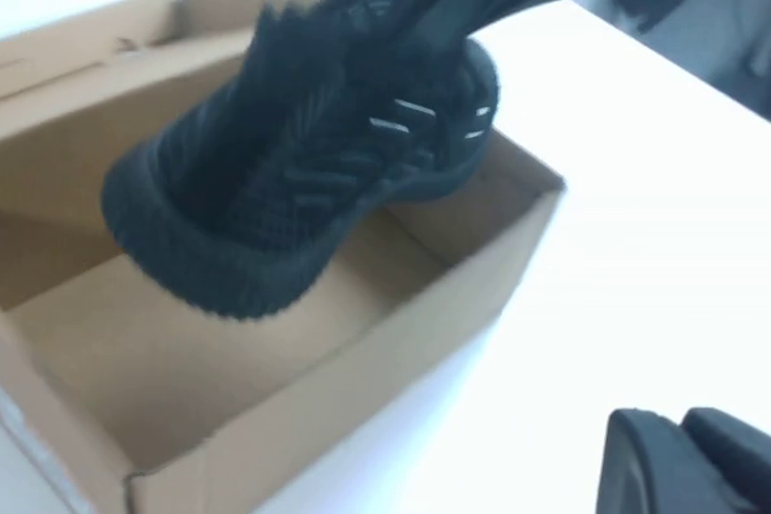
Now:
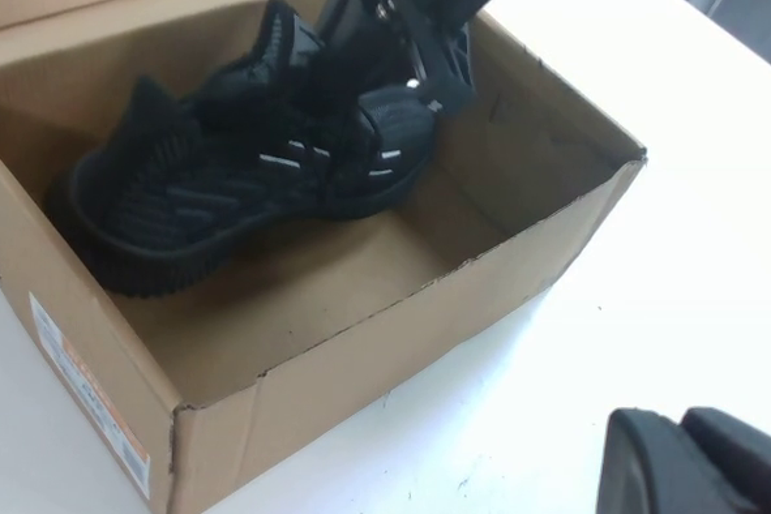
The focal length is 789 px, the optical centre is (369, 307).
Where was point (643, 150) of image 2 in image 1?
[562, 180]
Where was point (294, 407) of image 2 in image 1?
[250, 461]
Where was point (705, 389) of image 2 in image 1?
[657, 400]
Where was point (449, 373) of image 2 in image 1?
[408, 410]
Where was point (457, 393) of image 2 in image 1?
[416, 428]
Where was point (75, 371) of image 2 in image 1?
[36, 446]
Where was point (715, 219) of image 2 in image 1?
[655, 234]
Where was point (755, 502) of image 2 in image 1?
on the gripper
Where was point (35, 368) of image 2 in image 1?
[1, 446]
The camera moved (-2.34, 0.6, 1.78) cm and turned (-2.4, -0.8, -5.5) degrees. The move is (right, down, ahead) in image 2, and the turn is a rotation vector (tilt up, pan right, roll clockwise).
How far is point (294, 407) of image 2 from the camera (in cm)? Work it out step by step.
In image 1: (250, 461)
Lens distortion: small
Without the rotation = (250, 461) rotated by (2.4, 0.8, 5.5) degrees = (250, 415)
Disparity in x = 250 - 294 = -44 px
Pixels from centre = 250 - 369 = -119 px
Depth = (focal length · move right - pixels from centre · move ahead) / disparity = (789 · (-2.34) - (-119) · 1.78) / (-44) = (-1846.26 - (-211.82)) / (-44) = -1634.44 / (-44) = 37.1 cm
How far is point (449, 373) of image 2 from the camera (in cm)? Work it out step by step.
In image 1: (408, 410)
Lens distortion: small
Without the rotation = (408, 410) rotated by (2.4, 0.8, 5.5) degrees = (410, 380)
Disparity in x = 410 - 449 = -39 px
Pixels from centre = 410 - 369 = 41 px
Depth = (focal length · move right - pixels from centre · move ahead) / disparity = (789 · (-2.34) - 41 · 1.78) / (-39) = (-1846.26 - 72.98) / (-39) = -1919.24 / (-39) = 49.2 cm
